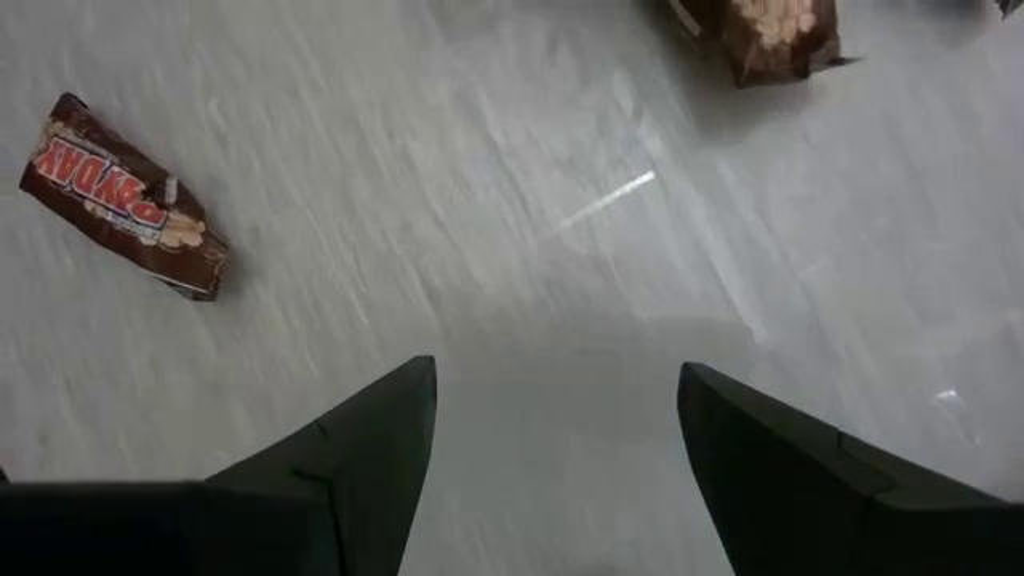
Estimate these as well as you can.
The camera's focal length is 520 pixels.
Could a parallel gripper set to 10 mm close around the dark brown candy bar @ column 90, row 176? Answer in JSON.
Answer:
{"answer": false}
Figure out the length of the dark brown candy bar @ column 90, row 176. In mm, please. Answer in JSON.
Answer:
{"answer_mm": 77}
